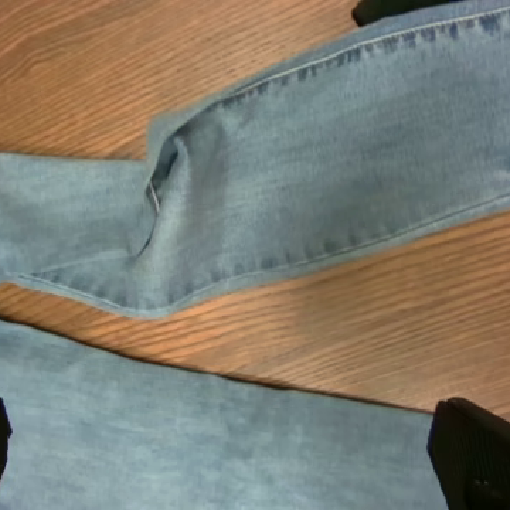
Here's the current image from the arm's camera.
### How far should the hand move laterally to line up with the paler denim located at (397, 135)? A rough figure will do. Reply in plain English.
120 mm to the right.

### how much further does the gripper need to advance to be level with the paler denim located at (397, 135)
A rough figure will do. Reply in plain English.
That'd be 244 mm.

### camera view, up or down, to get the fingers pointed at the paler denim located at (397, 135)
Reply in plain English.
I'd say up.

